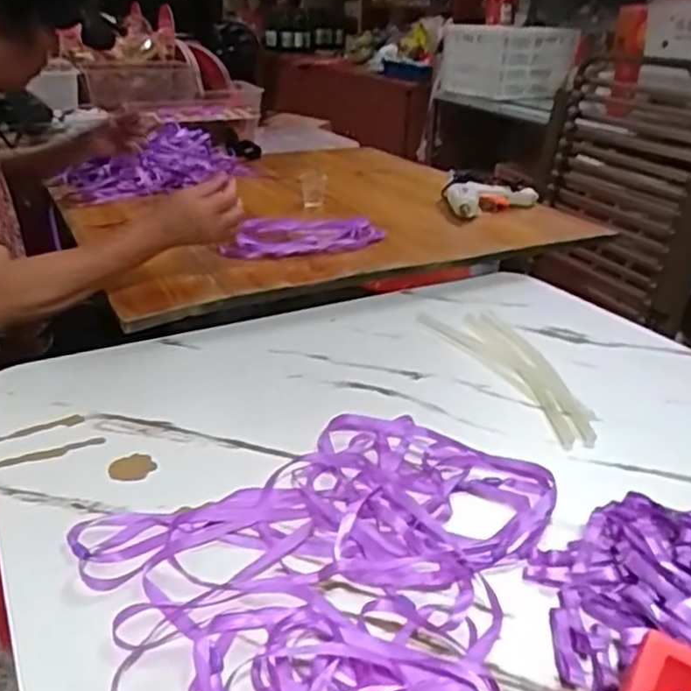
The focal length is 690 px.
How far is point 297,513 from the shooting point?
56.8 cm

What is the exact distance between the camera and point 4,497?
1.919ft

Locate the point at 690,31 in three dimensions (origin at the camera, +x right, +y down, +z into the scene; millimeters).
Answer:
(848, -771, 1703)

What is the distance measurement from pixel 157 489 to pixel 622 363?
0.577 m

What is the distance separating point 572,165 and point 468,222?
1.037 meters

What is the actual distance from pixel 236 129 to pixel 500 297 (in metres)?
0.996

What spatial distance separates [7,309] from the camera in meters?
0.829

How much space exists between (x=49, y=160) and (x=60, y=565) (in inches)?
42.78

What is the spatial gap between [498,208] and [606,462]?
2.227 ft

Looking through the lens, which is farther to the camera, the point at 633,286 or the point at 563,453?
the point at 633,286

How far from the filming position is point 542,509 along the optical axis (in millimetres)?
573

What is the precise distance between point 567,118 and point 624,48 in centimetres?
31.0

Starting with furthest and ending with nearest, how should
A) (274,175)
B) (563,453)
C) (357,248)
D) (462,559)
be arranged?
(274,175)
(357,248)
(563,453)
(462,559)

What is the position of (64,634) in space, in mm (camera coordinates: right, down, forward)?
(-191, 196, 468)

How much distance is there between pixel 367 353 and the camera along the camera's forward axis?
84.7 centimetres

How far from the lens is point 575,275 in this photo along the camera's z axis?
1.971 m

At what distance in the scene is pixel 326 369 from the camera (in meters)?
0.813

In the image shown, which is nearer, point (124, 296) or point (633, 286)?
point (124, 296)

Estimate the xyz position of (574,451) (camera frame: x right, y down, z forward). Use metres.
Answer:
(0.224, 0.104, 0.688)

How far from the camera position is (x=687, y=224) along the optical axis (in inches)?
68.93

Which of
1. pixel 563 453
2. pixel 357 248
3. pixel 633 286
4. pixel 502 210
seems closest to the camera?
pixel 563 453

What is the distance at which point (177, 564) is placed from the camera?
523mm

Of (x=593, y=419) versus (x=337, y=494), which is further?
(x=593, y=419)
